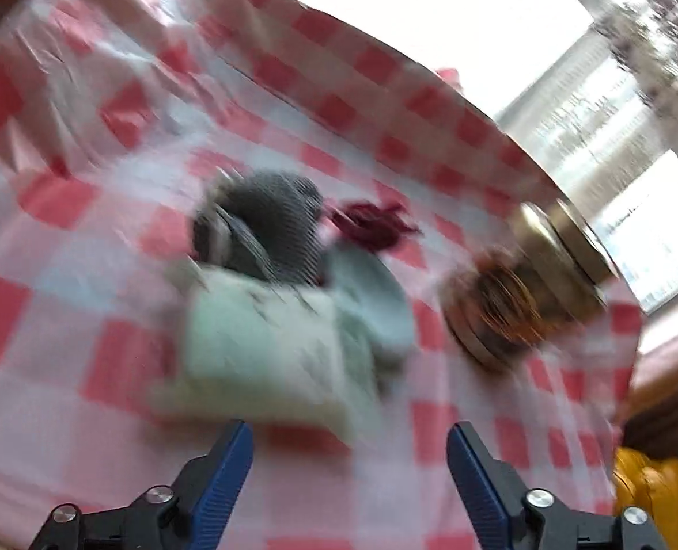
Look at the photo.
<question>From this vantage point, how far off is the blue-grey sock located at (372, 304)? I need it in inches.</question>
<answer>Close to 9.9 in.</answer>
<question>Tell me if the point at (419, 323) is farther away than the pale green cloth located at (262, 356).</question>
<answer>Yes.</answer>
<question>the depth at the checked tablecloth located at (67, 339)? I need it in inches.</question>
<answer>Maybe 5.8 in.</answer>
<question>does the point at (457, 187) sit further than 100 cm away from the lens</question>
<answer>No.</answer>
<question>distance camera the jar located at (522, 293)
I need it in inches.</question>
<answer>Depth: 10.8 in.</answer>
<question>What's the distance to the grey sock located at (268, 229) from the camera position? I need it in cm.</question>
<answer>Looks like 22.5 cm.</answer>
